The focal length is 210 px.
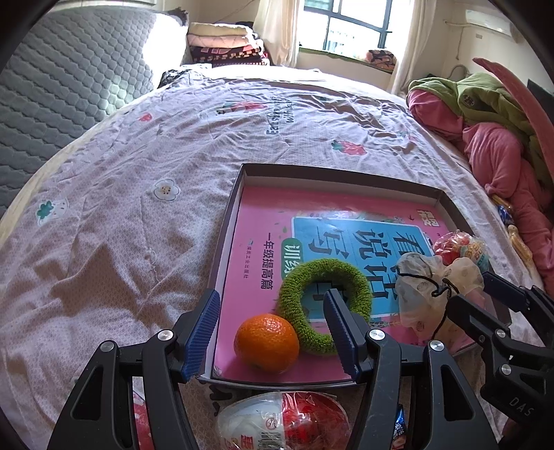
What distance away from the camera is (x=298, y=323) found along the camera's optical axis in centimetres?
13.2

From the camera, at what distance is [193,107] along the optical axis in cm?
42.3

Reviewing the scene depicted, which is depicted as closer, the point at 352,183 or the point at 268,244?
the point at 268,244

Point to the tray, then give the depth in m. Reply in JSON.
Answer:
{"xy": [227, 242], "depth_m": 0.186}

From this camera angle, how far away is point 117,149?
0.30m

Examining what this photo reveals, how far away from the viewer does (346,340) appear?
0.08 metres

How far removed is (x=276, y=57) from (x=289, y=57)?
154 mm

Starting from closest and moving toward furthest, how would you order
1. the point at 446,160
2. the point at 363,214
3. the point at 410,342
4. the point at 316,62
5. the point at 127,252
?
the point at 410,342, the point at 127,252, the point at 363,214, the point at 446,160, the point at 316,62

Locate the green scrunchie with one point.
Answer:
(324, 306)

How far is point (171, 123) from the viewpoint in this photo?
361 millimetres

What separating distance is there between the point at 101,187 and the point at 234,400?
1.018 ft

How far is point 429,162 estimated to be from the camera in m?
0.38

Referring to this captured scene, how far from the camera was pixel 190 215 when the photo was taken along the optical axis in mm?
215

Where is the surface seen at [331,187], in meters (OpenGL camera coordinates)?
(0.072, 0.064, -0.258)

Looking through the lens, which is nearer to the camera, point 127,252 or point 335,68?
point 127,252

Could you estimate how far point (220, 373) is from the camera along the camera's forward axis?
0.12m

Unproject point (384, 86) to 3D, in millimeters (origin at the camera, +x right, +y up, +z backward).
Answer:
(1475, 2017, -2029)

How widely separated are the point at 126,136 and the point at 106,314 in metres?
0.37

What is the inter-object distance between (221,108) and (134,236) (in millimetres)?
380
